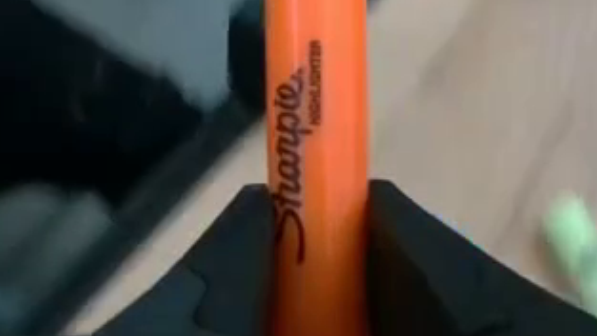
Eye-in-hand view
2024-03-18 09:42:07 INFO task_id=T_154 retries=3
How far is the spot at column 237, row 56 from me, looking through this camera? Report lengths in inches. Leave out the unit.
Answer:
10.3
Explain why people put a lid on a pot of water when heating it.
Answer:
A lid traps heat and steam, so the water boils sooner.
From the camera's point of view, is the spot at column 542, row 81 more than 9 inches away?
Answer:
yes
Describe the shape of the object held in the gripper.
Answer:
It is a long, straight shape like a cylinder.
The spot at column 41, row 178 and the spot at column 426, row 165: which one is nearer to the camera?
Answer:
spot at column 426, row 165
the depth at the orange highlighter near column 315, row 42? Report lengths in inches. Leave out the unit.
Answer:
3.7
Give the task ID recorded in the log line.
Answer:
T_154
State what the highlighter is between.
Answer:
two dark gripper fingers
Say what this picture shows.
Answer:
An orange Sharpie highlighter is held upright between two dark gripper fingers, with a blurry light brown surface and dark shapes behind it.
